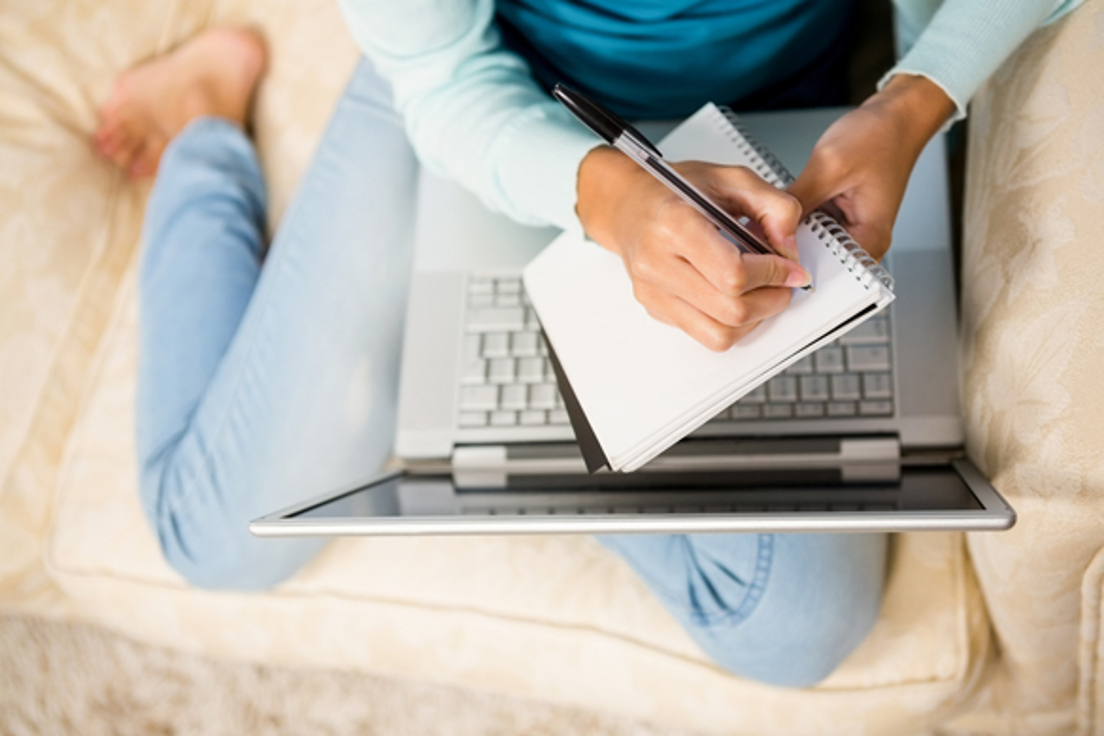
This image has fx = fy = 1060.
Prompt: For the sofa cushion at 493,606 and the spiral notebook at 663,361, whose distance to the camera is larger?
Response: the sofa cushion

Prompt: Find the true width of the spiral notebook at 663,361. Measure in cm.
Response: 16.1cm

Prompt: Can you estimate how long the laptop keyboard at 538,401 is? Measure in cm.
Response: 26.7cm

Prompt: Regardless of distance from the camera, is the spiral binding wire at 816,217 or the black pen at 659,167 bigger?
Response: the black pen

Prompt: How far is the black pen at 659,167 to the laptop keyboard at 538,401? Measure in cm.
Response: 23.4cm

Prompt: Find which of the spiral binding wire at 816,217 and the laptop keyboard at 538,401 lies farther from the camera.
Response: the laptop keyboard

